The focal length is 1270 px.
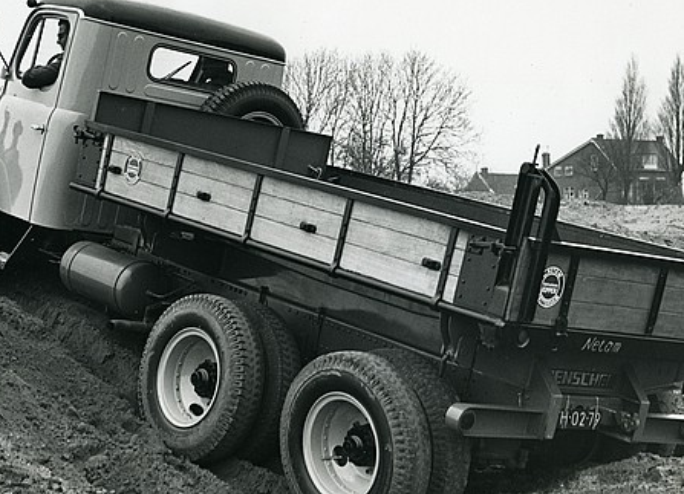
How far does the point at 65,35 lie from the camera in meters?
9.02

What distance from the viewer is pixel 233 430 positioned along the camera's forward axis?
6983mm

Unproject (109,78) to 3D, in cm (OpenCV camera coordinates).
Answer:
(-164, -119, 887)

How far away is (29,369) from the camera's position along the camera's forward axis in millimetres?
7867

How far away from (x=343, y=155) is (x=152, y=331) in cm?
2496

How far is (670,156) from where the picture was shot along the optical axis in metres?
39.0

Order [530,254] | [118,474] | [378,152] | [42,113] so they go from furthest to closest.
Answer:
[378,152] → [42,113] → [118,474] → [530,254]

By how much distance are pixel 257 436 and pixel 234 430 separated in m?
0.20

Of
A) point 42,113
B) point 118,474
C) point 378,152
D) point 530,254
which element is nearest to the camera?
point 530,254

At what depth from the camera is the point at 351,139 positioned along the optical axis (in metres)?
33.5

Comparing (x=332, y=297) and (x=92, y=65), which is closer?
(x=332, y=297)

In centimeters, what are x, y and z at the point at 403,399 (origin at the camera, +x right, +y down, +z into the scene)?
(29, 73, 606)

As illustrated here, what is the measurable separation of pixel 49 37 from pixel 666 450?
17.0 ft

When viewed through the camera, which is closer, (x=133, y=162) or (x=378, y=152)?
(x=133, y=162)

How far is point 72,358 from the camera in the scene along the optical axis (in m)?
8.40

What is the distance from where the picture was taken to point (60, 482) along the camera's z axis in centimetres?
621

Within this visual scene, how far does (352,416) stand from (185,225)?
1.75 meters

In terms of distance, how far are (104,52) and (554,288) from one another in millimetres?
4264

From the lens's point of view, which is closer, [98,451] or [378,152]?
[98,451]

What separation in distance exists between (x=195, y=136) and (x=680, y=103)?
31.1 m

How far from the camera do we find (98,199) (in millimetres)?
8282

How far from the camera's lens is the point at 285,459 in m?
6.58

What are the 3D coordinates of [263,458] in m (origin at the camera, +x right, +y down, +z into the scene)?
(-0.45, 1.22, 7.28)
